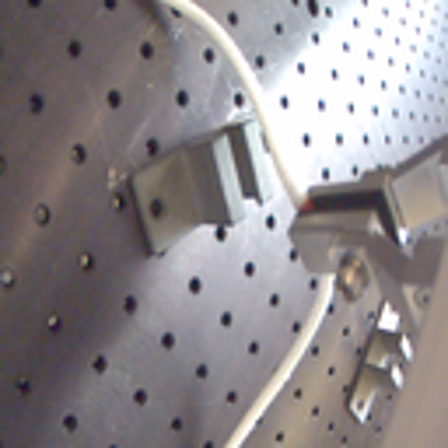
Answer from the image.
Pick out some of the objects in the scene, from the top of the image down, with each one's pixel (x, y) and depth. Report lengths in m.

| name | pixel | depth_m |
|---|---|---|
| silver metal bracket | [211, 180] | 0.160 |
| silver metal bracket | [383, 362] | 0.285 |

